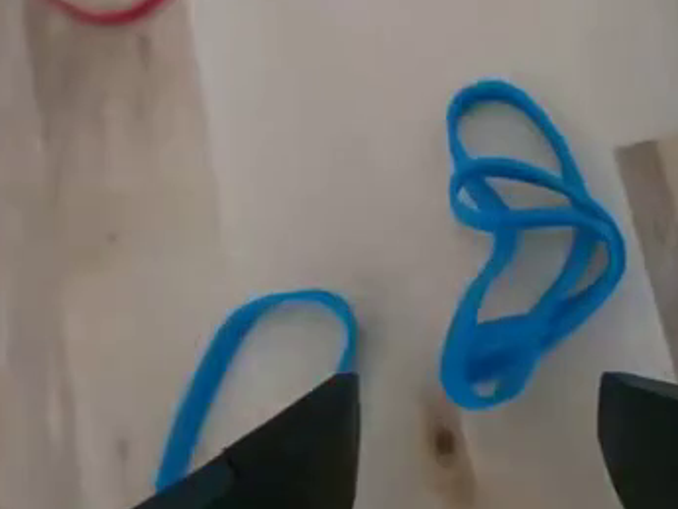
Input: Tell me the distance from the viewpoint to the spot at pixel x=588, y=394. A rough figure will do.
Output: Its depth is about 13 centimeters.
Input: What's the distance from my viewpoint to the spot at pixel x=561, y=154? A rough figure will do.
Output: Its depth is about 14 centimeters.
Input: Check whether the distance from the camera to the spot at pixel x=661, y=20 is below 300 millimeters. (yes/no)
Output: yes
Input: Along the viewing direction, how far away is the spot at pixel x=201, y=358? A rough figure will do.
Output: It's 15 centimeters away.
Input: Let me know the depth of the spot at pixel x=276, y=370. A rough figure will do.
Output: It's about 14 centimeters away.
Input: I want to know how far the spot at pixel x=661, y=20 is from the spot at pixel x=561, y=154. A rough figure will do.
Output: They're about 4 centimeters apart.
